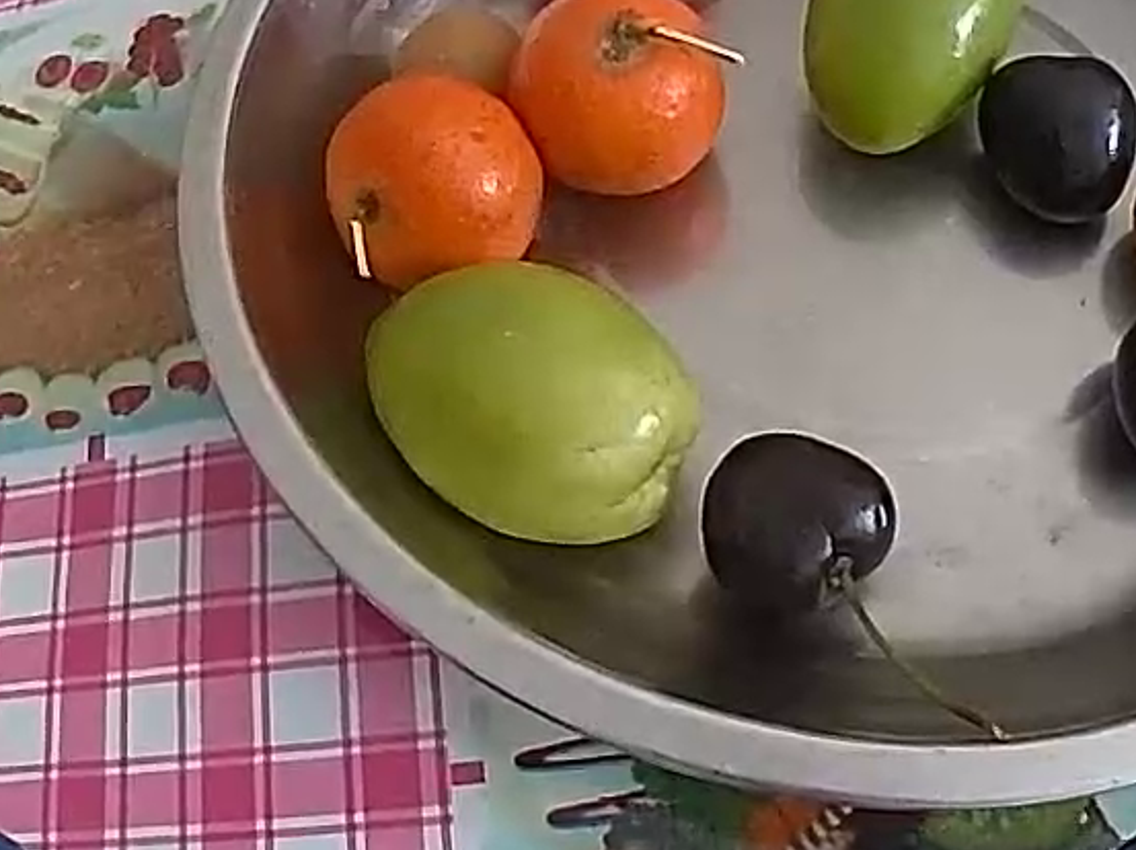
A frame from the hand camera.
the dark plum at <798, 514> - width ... 28 mm
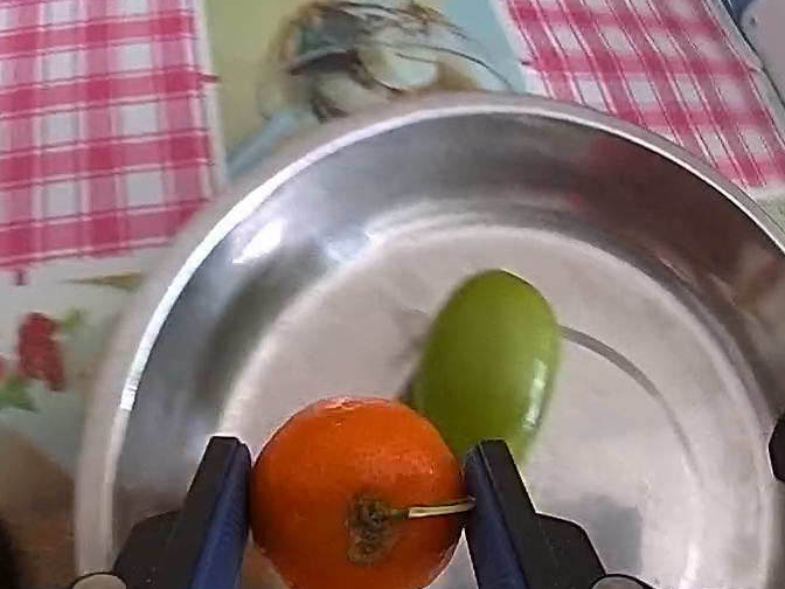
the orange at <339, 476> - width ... 35 mm
